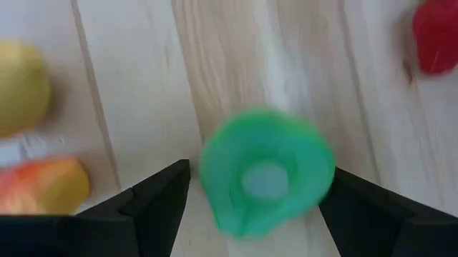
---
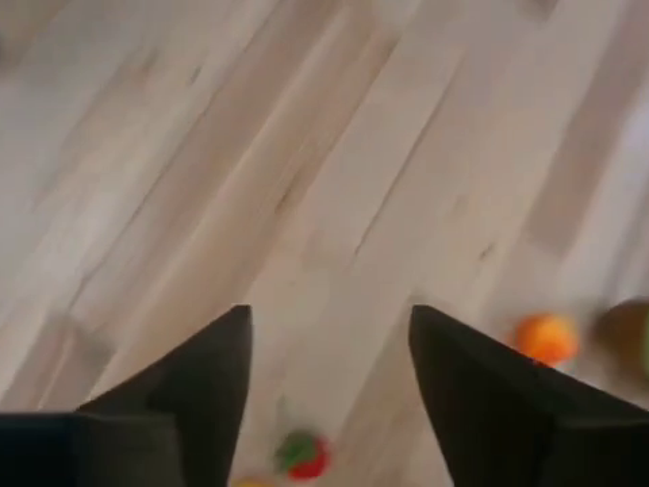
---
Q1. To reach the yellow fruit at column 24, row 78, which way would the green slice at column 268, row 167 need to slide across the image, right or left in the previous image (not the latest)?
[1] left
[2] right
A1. 1

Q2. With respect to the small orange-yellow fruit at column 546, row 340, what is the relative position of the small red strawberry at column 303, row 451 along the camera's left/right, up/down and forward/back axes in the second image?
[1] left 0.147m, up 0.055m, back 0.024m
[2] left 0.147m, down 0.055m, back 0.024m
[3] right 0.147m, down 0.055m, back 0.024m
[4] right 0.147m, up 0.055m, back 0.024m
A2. 2

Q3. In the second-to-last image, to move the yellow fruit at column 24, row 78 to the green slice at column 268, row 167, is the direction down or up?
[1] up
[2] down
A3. 2

